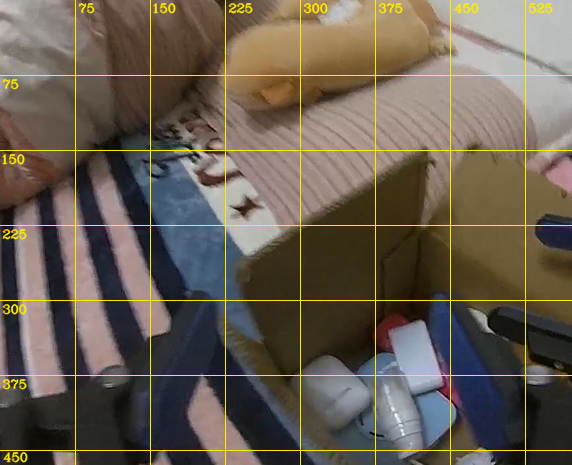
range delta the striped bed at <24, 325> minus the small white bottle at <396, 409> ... 137 millimeters
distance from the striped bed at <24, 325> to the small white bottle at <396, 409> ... 385 millimeters
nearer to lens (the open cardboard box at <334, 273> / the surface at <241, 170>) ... the open cardboard box at <334, 273>
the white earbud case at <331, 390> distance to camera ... 250 millimeters
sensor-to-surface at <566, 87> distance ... 397 millimeters
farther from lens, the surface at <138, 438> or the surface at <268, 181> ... the surface at <268, 181>
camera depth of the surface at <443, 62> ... 454 millimeters
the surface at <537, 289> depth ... 201 millimeters
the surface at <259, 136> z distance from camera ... 482 millimeters
